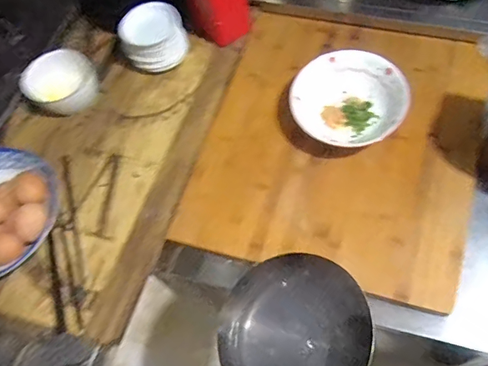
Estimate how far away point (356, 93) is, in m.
0.730
